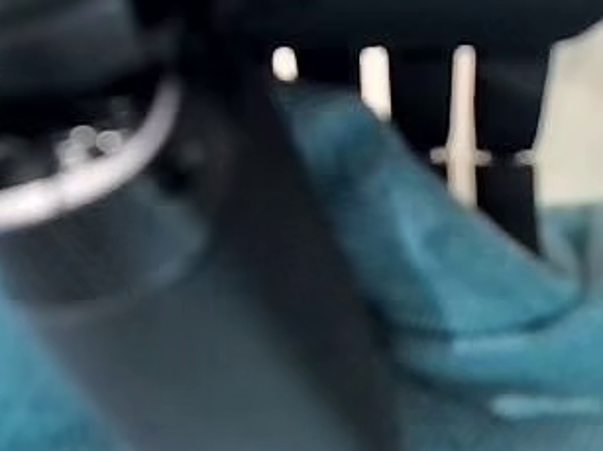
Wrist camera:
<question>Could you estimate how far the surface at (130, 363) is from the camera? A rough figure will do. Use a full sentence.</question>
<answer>From where the picture was taken, the surface at (130, 363) is about 8 cm away.</answer>
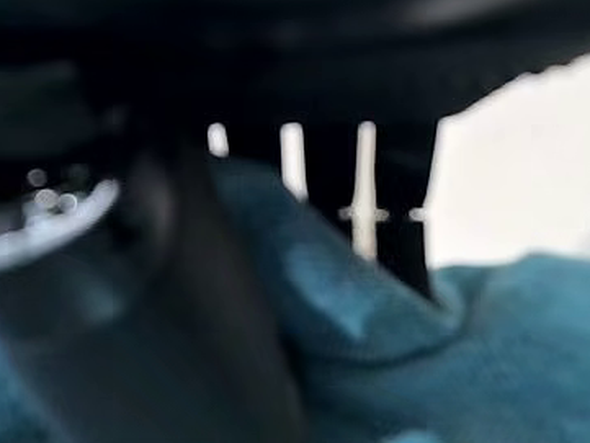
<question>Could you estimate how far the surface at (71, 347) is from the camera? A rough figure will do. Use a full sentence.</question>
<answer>From where the picture was taken, the surface at (71, 347) is about 7 cm away.</answer>
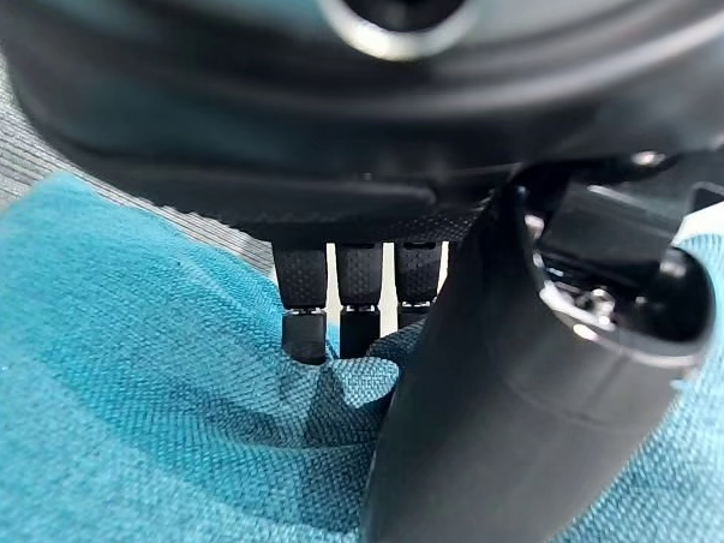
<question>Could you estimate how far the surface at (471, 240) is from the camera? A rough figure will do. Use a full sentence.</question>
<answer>From where the picture was taken, the surface at (471, 240) is about 7 cm away.</answer>
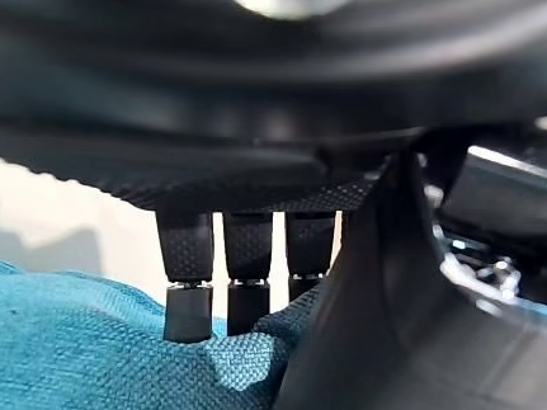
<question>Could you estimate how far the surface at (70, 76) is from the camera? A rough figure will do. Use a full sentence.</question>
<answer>From where the picture was taken, the surface at (70, 76) is about 6 cm away.</answer>
